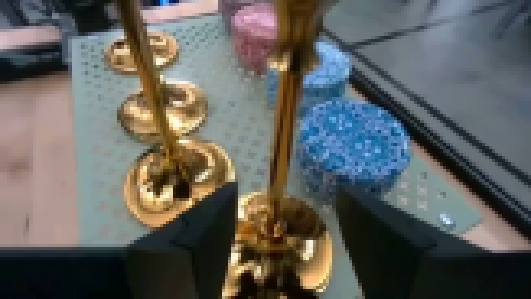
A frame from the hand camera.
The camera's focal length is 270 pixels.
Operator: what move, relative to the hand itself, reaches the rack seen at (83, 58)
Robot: 181 mm left, 46 mm up, 168 mm forward
